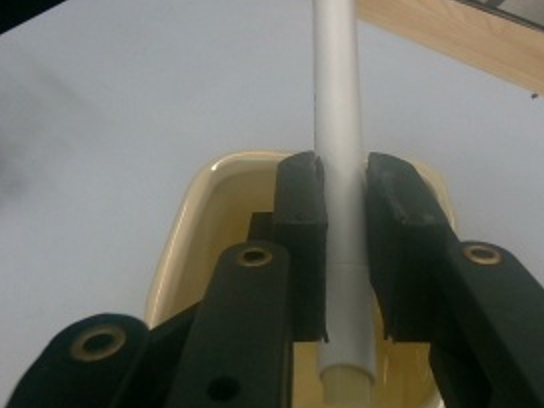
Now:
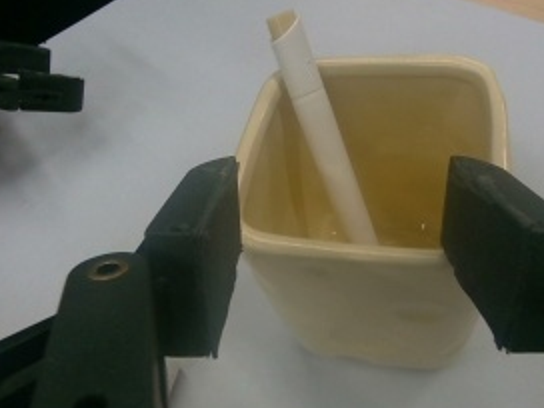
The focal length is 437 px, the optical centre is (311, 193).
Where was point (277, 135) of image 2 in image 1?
[206, 236]
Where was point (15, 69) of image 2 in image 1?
out of view
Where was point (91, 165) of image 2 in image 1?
[2, 213]
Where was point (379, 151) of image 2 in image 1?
hidden
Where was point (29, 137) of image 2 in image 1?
out of view
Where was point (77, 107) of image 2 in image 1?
out of view
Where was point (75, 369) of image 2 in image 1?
on the gripper
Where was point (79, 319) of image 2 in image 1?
on the gripper
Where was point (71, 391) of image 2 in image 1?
on the gripper
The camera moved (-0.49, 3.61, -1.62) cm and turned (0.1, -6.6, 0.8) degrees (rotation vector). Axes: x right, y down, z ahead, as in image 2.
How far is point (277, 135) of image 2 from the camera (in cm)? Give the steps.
Same point in image 1: (206, 236)
Lens distortion: small
Without the rotation = (206, 236) rotated by (-0.1, 6.6, -0.8) degrees = (259, 237)
Parallax in y = 237 - 135 = 102 px
Pixels from centre = 237 - 193 = 44 px
Depth = (focal length * move down - pixels from centre * move ahead) / parallax = (437 * 3.61 - 44 * (-1.62)) / 102 = (1577.57 - (-71.28)) / 102 = 1648.85 / 102 = 16.2 cm
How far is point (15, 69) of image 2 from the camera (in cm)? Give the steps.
Same point in image 1: out of view, so can't triangulate
Depth by eye ~ 33.8 cm
